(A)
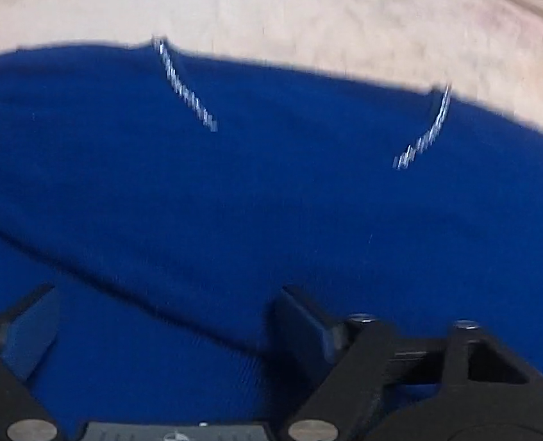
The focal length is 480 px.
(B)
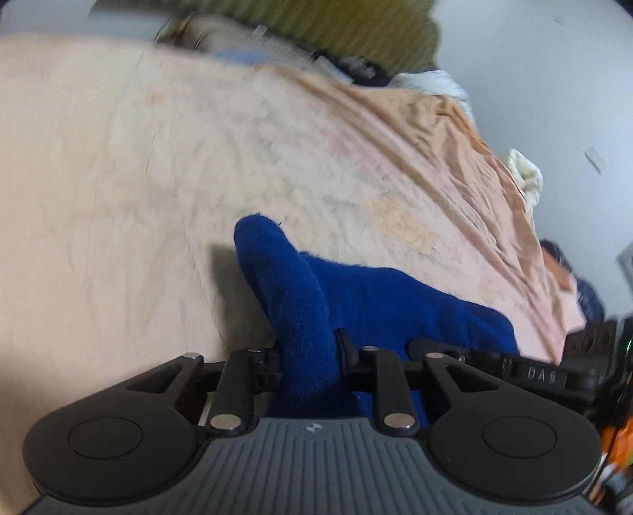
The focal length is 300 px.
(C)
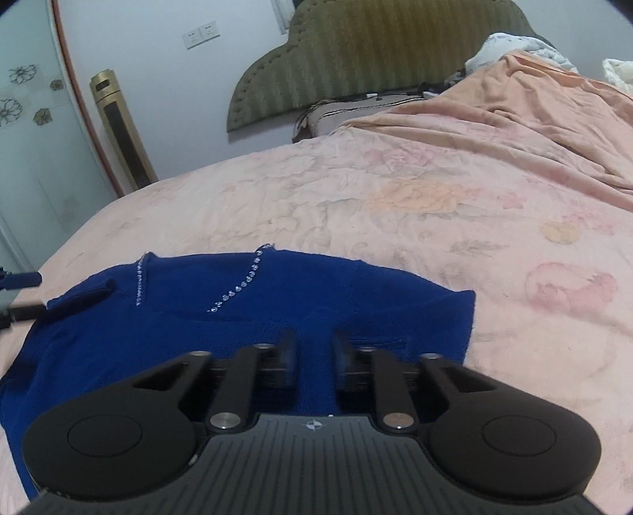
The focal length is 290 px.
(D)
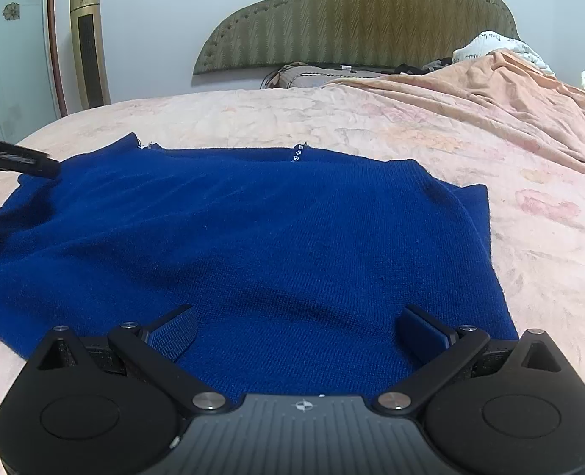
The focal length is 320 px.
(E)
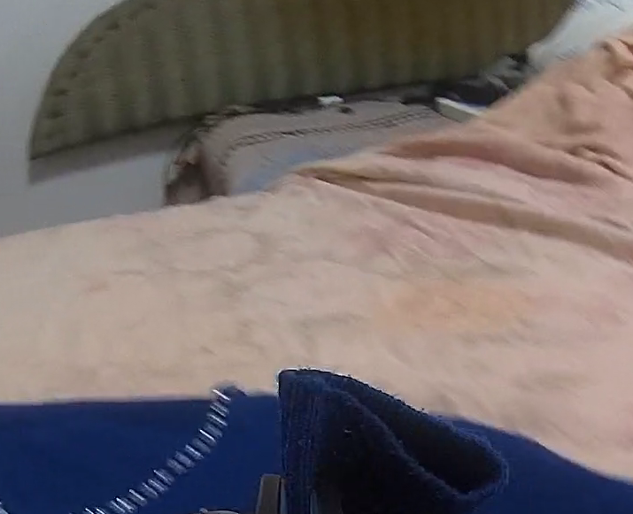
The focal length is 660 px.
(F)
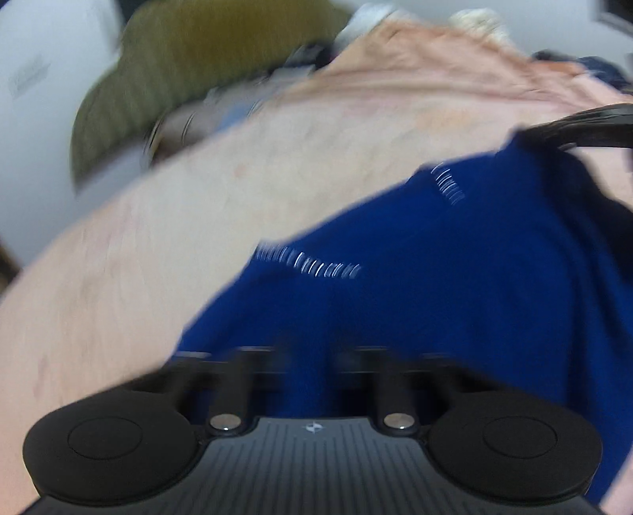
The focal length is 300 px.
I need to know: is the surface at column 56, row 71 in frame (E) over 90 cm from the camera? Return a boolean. true
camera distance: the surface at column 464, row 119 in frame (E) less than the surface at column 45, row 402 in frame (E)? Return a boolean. false
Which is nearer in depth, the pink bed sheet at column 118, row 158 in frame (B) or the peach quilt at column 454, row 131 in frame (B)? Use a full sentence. Between the pink bed sheet at column 118, row 158 in frame (B) and the peach quilt at column 454, row 131 in frame (B), the one closer to the camera is the pink bed sheet.
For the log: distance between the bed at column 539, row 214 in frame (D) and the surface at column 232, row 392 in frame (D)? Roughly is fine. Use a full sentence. The segment joining the bed at column 539, row 214 in frame (D) and the surface at column 232, row 392 in frame (D) has a length of 27 cm.
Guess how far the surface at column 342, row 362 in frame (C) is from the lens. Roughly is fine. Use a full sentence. In camera coordinates, the surface at column 342, row 362 in frame (C) has a depth of 10 cm.
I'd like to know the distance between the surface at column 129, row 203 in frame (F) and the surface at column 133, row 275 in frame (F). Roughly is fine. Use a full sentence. In the real scene, the surface at column 129, row 203 in frame (F) and the surface at column 133, row 275 in frame (F) are separated by 20 cm, point to point.
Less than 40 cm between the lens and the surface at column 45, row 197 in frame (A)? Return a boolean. true
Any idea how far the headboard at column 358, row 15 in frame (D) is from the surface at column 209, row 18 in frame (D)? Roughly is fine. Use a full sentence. Taking depth into account, the headboard at column 358, row 15 in frame (D) and the surface at column 209, row 18 in frame (D) are 67 cm apart.
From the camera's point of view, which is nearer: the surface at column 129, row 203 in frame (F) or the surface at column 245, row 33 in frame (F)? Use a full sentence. The surface at column 129, row 203 in frame (F) and the surface at column 245, row 33 in frame (F) differ in depth, and the closer of them is the surface at column 129, row 203 in frame (F).
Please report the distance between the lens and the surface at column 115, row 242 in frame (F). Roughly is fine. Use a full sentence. The surface at column 115, row 242 in frame (F) is at a depth of 32 cm.
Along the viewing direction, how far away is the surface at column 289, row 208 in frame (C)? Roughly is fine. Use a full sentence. The surface at column 289, row 208 in frame (C) appears at a camera distance of 33 cm.
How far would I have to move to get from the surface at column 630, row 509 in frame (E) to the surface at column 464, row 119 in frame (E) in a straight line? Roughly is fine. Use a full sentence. As the crow flies, the surface at column 630, row 509 in frame (E) to the surface at column 464, row 119 in frame (E) is 100 cm.
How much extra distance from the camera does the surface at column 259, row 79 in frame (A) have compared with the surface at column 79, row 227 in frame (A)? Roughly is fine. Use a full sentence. From the camera, the surface at column 259, row 79 in frame (A) is more distant than the surface at column 79, row 227 in frame (A) by 10 cm.
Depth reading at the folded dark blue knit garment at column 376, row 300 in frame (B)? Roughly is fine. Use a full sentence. Seen from the camera, the folded dark blue knit garment at column 376, row 300 in frame (B) lies at a depth of 20 cm.
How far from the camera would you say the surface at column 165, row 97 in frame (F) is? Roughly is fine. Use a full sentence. Seen from the camera, the surface at column 165, row 97 in frame (F) lies at a depth of 100 cm.
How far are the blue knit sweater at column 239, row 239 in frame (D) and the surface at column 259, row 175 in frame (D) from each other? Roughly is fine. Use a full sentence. The straight-line distance between the blue knit sweater at column 239, row 239 in frame (D) and the surface at column 259, row 175 in frame (D) is 9 cm.
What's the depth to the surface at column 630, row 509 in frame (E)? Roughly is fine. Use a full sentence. The depth at the surface at column 630, row 509 in frame (E) is 24 cm.
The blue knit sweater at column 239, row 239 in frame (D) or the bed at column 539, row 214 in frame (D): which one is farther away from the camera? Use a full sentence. For the blue knit sweater at column 239, row 239 in frame (D) versus the bed at column 539, row 214 in frame (D), the deeper object is the bed.
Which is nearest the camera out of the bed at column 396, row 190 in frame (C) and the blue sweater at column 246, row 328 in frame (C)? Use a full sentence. When the bed at column 396, row 190 in frame (C) and the blue sweater at column 246, row 328 in frame (C) are compared by distance to the camera, the closer is the blue sweater.
